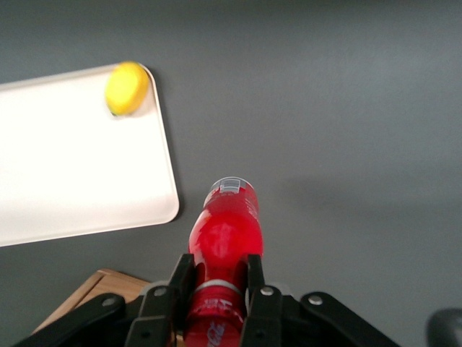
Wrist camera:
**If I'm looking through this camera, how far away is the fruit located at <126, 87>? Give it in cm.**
About 40.9 cm from the camera.

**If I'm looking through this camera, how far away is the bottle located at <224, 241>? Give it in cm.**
About 16.6 cm from the camera.

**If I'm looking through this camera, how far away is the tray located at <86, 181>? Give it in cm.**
About 48.5 cm from the camera.

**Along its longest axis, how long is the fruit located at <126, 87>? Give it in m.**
My estimate is 0.085 m.

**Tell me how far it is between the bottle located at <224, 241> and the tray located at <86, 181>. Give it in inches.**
Roughly 16.0 in in a straight line.

